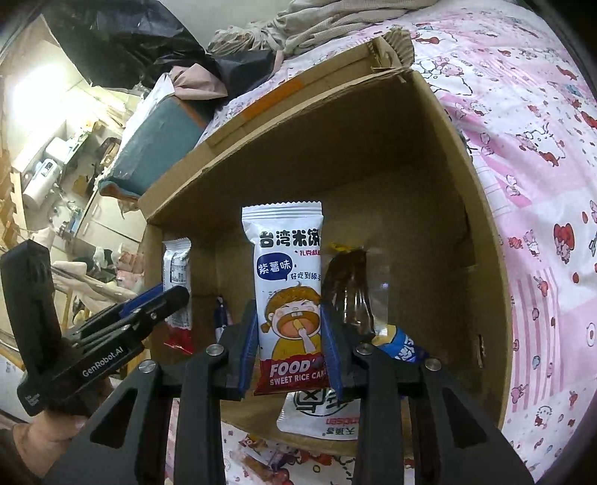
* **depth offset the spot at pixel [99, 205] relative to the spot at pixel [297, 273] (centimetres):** 174.4
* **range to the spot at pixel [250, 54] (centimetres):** 63.4
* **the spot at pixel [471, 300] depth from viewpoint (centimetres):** 10.9
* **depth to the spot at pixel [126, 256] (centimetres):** 189.1
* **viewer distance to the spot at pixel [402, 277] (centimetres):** 16.4
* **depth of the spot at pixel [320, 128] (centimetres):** 12.8
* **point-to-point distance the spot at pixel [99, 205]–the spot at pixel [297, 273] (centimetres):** 276.4
